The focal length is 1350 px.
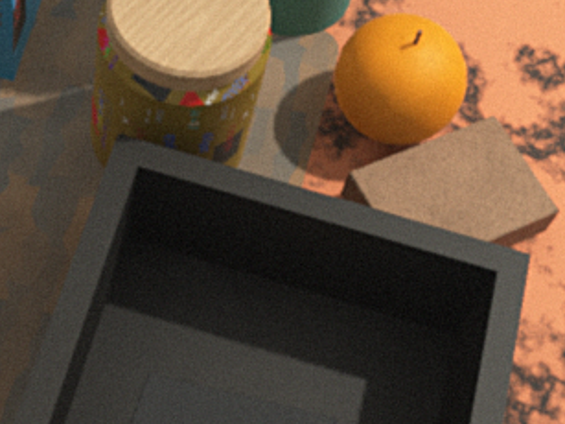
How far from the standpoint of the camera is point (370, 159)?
2.411 ft

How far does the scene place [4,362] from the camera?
643 mm

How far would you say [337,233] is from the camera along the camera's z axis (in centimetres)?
63.1

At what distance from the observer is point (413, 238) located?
2.056 feet

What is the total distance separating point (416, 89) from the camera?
2.266 ft

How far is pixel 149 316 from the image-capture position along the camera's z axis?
664mm

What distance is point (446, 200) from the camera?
0.70 metres

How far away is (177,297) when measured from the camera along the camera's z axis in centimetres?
67.2

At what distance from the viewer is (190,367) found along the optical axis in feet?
2.15
